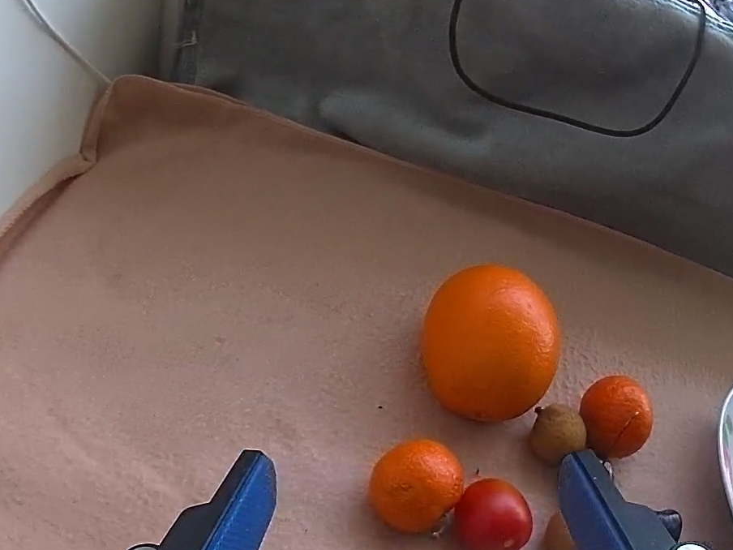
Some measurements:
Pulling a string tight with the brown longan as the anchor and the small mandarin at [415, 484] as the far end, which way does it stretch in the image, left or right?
Left
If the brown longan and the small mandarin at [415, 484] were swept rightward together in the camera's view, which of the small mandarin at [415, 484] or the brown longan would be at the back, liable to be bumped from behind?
The small mandarin
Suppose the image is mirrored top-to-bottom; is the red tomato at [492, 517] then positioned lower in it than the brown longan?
No
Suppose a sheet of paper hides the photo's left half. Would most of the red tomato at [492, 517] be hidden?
No
